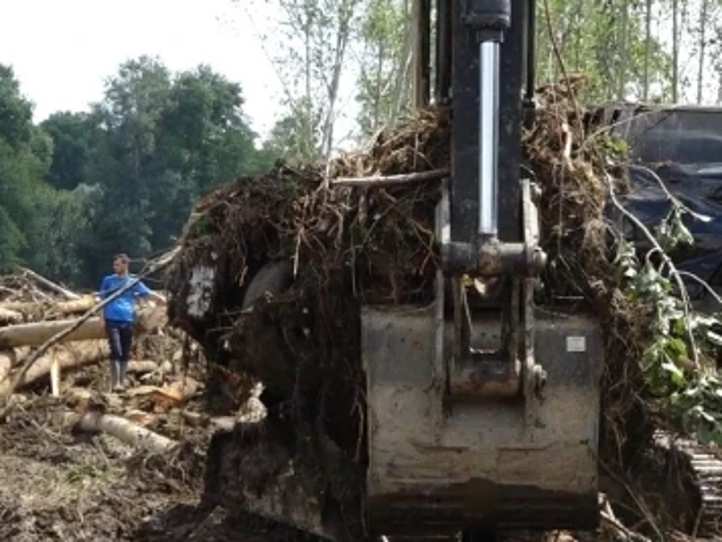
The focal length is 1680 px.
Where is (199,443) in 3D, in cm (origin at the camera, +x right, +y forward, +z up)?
(-118, 1240, -127)

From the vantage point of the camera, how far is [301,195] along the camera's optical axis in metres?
7.13

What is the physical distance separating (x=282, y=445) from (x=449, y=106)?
76.9 inches

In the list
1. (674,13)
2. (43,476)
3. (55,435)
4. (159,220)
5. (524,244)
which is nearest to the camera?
(524,244)

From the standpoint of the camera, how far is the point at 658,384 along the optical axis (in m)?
6.54

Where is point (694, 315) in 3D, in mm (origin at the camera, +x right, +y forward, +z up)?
(1354, 6755, -181)

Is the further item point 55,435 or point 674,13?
point 674,13

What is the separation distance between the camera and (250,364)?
24.6 feet

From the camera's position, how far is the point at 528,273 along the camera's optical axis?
6.19 m

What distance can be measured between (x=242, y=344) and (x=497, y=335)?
1.52 metres

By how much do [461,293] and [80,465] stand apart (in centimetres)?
776

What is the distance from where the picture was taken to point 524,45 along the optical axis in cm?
671

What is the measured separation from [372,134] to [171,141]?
62132 millimetres

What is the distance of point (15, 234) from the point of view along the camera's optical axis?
6647 centimetres

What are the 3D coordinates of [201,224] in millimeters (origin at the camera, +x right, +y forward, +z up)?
(-721, 7670, 211)

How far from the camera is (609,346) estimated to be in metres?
6.57

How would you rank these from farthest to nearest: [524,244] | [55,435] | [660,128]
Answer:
[55,435] → [660,128] → [524,244]

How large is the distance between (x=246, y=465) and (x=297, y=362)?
1.13 m

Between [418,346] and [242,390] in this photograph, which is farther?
[242,390]

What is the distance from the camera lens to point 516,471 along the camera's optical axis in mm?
6353

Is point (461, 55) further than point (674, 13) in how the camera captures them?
No

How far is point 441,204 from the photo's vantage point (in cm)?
658

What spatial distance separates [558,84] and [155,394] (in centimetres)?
954
